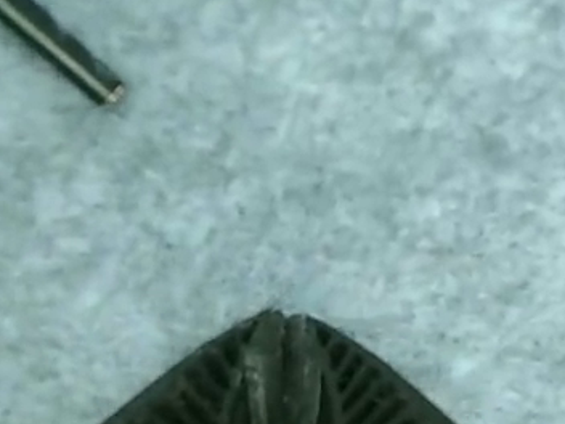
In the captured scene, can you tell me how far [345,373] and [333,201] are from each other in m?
0.053

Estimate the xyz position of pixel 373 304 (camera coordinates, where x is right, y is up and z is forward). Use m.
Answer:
(0.021, -0.021, 0.165)

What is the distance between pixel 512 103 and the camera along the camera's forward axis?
0.507 feet

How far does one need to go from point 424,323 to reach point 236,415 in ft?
0.225

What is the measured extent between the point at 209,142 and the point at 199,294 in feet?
0.114

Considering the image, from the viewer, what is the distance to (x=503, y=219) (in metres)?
0.160

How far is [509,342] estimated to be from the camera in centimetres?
16.7

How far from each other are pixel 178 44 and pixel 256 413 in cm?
7.8

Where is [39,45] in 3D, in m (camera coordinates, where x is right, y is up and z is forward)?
(-0.049, 0.034, 0.151)

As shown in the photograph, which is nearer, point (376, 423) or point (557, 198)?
point (376, 423)

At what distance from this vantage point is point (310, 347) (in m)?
0.122

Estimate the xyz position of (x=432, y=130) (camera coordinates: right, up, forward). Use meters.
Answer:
(0.033, 0.018, 0.156)

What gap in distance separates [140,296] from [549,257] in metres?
0.094

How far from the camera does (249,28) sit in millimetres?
153

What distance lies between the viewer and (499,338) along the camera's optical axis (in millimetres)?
167

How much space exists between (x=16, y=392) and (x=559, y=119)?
13.8cm

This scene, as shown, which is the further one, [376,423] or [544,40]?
[544,40]

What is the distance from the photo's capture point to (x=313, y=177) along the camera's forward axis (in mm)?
159

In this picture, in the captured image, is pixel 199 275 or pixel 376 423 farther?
pixel 199 275

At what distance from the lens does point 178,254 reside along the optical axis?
0.164 metres

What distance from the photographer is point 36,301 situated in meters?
0.167
